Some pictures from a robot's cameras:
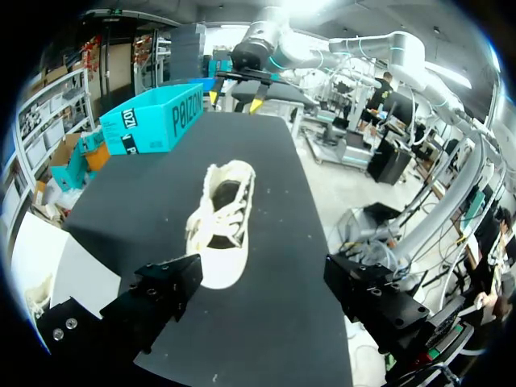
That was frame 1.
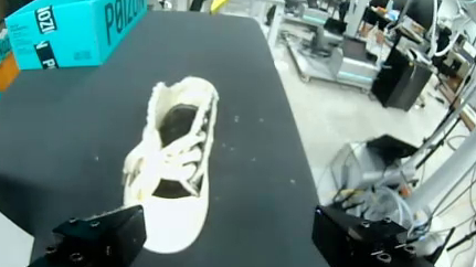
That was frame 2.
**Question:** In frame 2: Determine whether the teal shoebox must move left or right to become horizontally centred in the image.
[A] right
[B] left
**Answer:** A

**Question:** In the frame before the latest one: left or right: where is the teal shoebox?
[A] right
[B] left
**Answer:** B

